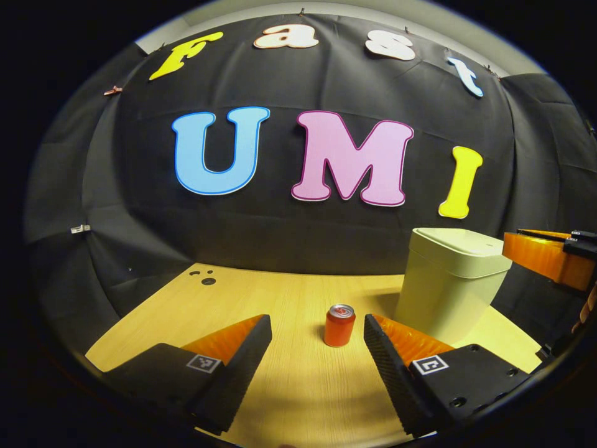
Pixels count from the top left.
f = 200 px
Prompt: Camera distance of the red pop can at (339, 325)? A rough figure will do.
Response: 346 millimeters from the camera.

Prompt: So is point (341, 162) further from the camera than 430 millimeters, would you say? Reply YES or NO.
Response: YES

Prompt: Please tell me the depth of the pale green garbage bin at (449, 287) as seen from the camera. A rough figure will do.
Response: 246 millimeters or so.

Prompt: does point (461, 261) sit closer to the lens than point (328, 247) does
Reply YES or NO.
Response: YES

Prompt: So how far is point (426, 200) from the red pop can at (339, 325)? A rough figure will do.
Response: Looks like 499 millimeters.

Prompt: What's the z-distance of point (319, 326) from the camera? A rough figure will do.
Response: Point (319, 326) sits about 440 millimeters away.

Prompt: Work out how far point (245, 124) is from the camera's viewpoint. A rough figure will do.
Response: I'd estimate 543 millimeters.

